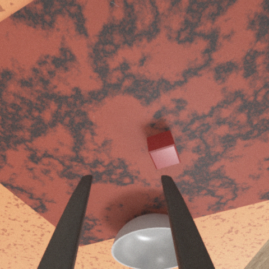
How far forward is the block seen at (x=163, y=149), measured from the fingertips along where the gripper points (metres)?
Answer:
0.073 m
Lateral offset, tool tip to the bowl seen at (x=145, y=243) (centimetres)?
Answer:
3.2 cm to the right
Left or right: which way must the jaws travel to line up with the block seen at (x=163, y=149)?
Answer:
Right
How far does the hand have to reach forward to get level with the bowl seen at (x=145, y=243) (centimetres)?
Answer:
10.5 cm
